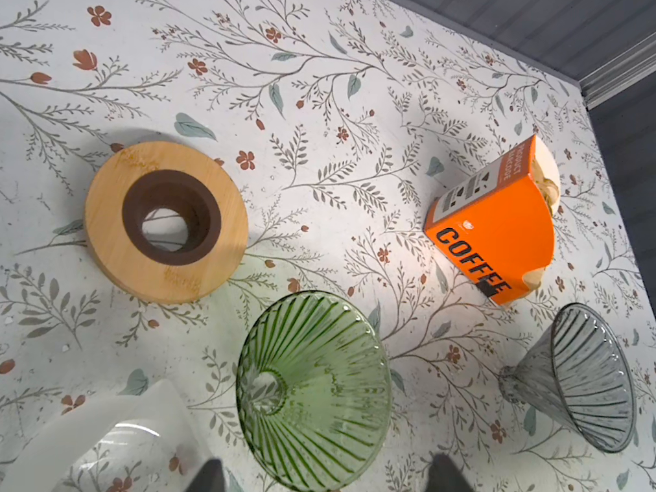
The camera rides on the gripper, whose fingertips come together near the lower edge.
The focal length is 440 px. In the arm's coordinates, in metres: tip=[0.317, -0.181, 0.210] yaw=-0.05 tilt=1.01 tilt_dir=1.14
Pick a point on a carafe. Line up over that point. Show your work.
Carafe: at (79, 490)
Spot straight below the gripper: (145, 467)
Error right in the picture ≈ -0.032 m
Error up in the picture ≈ -0.010 m
Picture right, in the arm's axes = (cos(yaw), sin(yaw)) = (cos(-0.05), sin(-0.05)) = (0.999, -0.050)
Picture up, in the arm's axes = (-sin(yaw), cos(yaw)) = (0.050, 0.999)
Move = error right · picture right + error up · picture up = -0.032 · (0.999, -0.050) + (-0.010) · (0.050, 0.999) = (-0.032, -0.008) m
Target = tip + move = (0.317, -0.181) + (-0.032, -0.008) = (0.285, -0.189) m
Length of the move = √((-0.032)² + (-0.008)²) = 0.033 m
Lined up already (within 0.02 m)? 0.033 ≥ 0.02, so no
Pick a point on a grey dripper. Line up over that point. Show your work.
Grey dripper: at (578, 375)
Spot straight below the gripper: (145, 467)
Error right in the picture ≈ 0.349 m
Error up in the picture ≈ 0.062 m
Picture right, in the arm's axes = (cos(yaw), sin(yaw)) = (cos(-0.05), sin(-0.05)) = (0.999, -0.050)
Picture up, in the arm's axes = (-sin(yaw), cos(yaw)) = (0.050, 0.999)
Move = error right · picture right + error up · picture up = 0.349 · (0.999, -0.050) + 0.062 · (0.050, 0.999) = (0.352, 0.044) m
Target = tip + move = (0.317, -0.181) + (0.352, 0.044) = (0.669, -0.137) m
Length of the move = √(0.352² + 0.044²) = 0.355 m
Lined up already (within 0.02 m)? 0.355 ≥ 0.02, so no
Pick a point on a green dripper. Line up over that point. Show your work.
Green dripper: at (312, 388)
Spot straight below the gripper: (145, 467)
Error right in the picture ≈ 0.092 m
Error up in the picture ≈ 0.042 m
Picture right, in the arm's axes = (cos(yaw), sin(yaw)) = (cos(-0.05), sin(-0.05)) = (0.999, -0.050)
Picture up, in the arm's axes = (-sin(yaw), cos(yaw)) = (0.050, 0.999)
Move = error right · picture right + error up · picture up = 0.092 · (0.999, -0.050) + 0.042 · (0.050, 0.999) = (0.094, 0.037) m
Target = tip + move = (0.317, -0.181) + (0.094, 0.037) = (0.411, -0.144) m
Length of the move = √(0.094² + 0.037²) = 0.101 m
Lined up already (within 0.02 m)? 0.101 ≥ 0.02, so no
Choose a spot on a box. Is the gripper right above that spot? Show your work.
Box: at (491, 227)
Spot straight below the gripper: (145, 467)
Error right in the picture ≈ 0.250 m
Error up in the picture ≈ 0.171 m
Picture right, in the arm's axes = (cos(yaw), sin(yaw)) = (cos(-0.05), sin(-0.05)) = (0.999, -0.050)
Picture up, in the arm's axes = (-sin(yaw), cos(yaw)) = (0.050, 0.999)
Move = error right · picture right + error up · picture up = 0.250 · (0.999, -0.050) + 0.171 · (0.050, 0.999) = (0.258, 0.158) m
Target = tip + move = (0.317, -0.181) + (0.258, 0.158) = (0.575, -0.023) m
Length of the move = √(0.258² + 0.158²) = 0.303 m
Lined up (within 0.02 m)? 0.303 ≥ 0.02, so no
